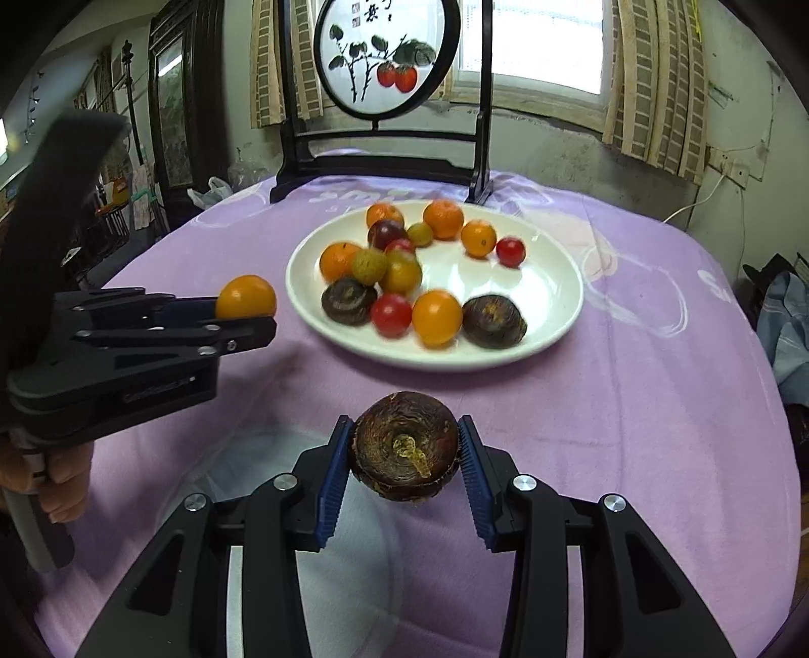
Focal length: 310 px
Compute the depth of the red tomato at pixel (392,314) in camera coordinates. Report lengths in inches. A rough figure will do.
The distance between the lens and the red tomato at pixel (392,314) is 8 inches.
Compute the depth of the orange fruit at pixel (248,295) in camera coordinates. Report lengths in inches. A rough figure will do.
The distance between the lens and the orange fruit at pixel (248,295) is 6 inches.
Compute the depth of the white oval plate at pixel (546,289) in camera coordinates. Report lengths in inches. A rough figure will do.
The distance between the lens and the white oval plate at pixel (546,289) is 10 inches.
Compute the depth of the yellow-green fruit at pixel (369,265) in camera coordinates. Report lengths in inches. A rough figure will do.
The distance between the lens and the yellow-green fruit at pixel (369,265) is 8 inches.
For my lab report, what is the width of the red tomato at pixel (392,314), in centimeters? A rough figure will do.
To fit around the red tomato at pixel (392,314), the fingers should spread 3 centimeters.
